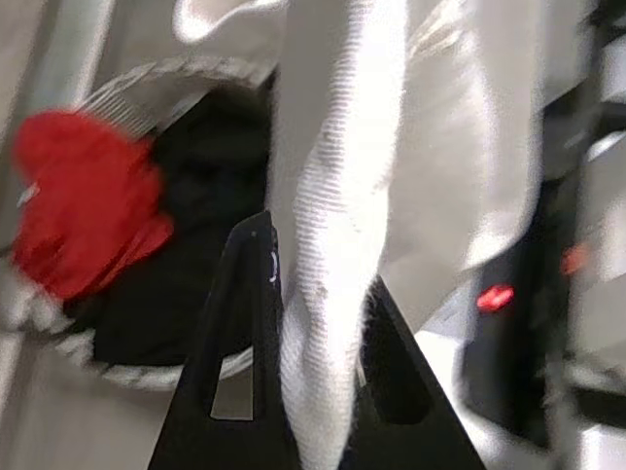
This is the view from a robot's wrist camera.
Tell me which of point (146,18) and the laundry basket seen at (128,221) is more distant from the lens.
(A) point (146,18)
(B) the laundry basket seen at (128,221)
A
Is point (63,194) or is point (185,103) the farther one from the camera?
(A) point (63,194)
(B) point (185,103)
B
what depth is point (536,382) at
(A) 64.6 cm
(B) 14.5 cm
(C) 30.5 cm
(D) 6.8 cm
A
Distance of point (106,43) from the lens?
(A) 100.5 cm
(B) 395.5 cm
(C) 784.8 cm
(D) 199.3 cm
A
